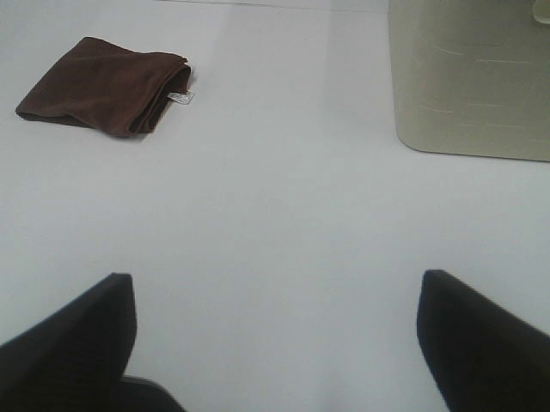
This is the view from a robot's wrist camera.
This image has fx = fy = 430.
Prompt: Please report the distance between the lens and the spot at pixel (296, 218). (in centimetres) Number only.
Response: 42.3

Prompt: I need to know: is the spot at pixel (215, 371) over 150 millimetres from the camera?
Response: Yep

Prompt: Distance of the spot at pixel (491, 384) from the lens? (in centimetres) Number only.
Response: 8.6

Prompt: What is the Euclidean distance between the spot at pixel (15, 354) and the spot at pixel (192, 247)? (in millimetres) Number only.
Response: 326

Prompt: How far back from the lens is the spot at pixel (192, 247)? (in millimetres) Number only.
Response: 402

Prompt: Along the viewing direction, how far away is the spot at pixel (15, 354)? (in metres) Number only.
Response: 0.078

